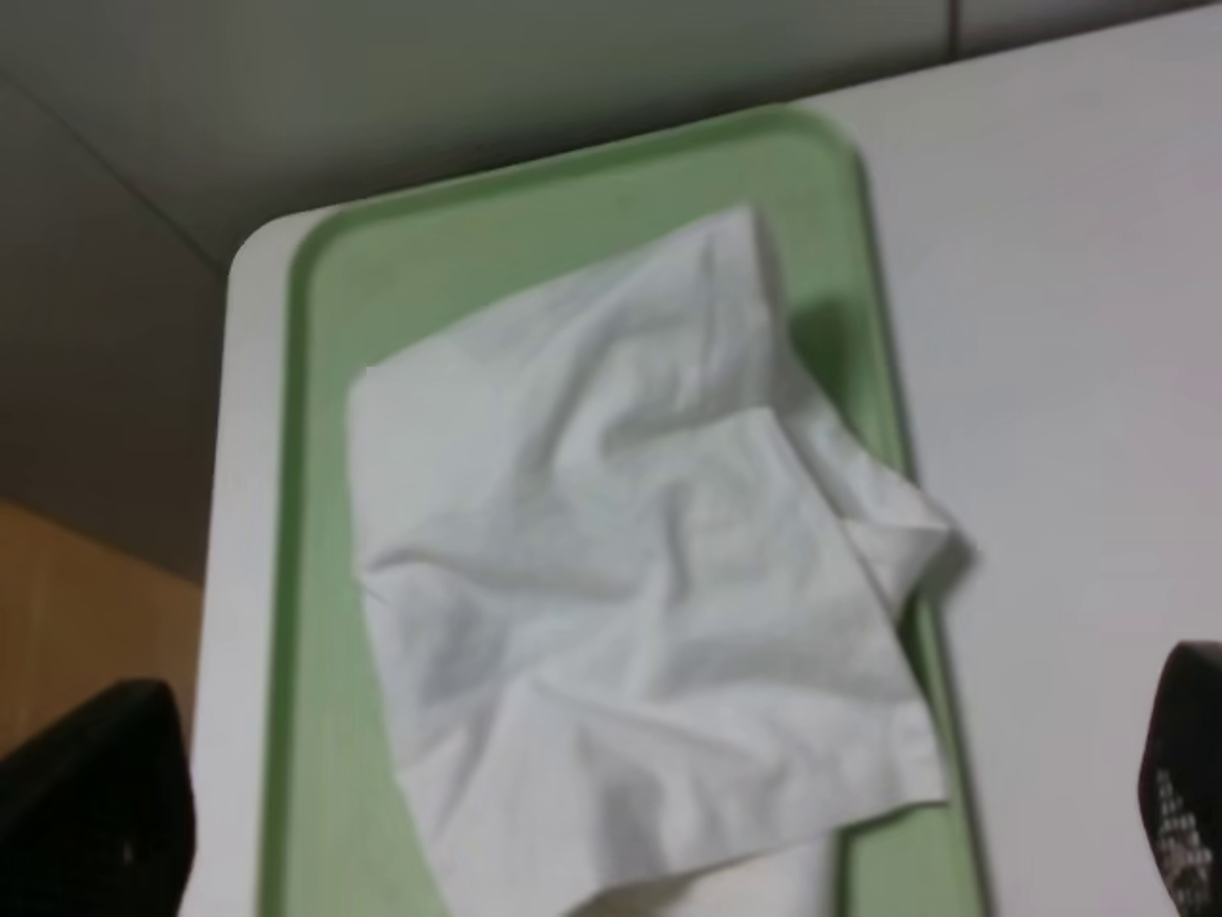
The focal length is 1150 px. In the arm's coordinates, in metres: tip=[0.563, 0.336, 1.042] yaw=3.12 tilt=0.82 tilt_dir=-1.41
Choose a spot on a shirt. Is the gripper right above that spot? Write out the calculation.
Shirt: at (631, 575)
Going straight down, the gripper lands at: (799, 891)
Gap right in the image ≈ -0.049 m
Gap up in the image ≈ 0.102 m
Image right, in the arm's axes = (cos(yaw), sin(yaw)) = (cos(3.12), sin(3.12)) = (-1.000, 0.022)
Image up, in the arm's axes = (-sin(yaw), cos(yaw)) = (-0.022, -1.000)
Move = gap right · image right + gap up · image up = -0.049 · (-1.000, 0.022) + 0.102 · (-0.022, -1.000) = (0.047, -0.103) m
Goal = tip + move = (0.563, 0.336) + (0.047, -0.103) = (0.610, 0.233) m
Length of the move = √(0.047² + (-0.103)²) = 0.113 m
Lined up (within 0.02 m)? 0.113 ≥ 0.02, so no
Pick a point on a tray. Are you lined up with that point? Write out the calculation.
Tray: at (476, 251)
Going straight down, the gripper lands at: (799, 891)
Gap right in the image ≈ -0.128 m
Gap up in the image ≈ 0.278 m
Image right, in the arm's axes = (cos(yaw), sin(yaw)) = (cos(3.12), sin(3.12)) = (-1.000, 0.022)
Image up, in the arm's axes = (-sin(yaw), cos(yaw)) = (-0.022, -1.000)
Move = gap right · image right + gap up · image up = -0.128 · (-1.000, 0.022) + 0.278 · (-0.022, -1.000) = (0.122, -0.281) m
Goal = tip + move = (0.563, 0.336) + (0.122, -0.281) = (0.685, 0.055) m
Length of the move = √(0.122² + (-0.281)²) = 0.306 m
Lined up (within 0.02 m)? 0.306 ≥ 0.02, so no
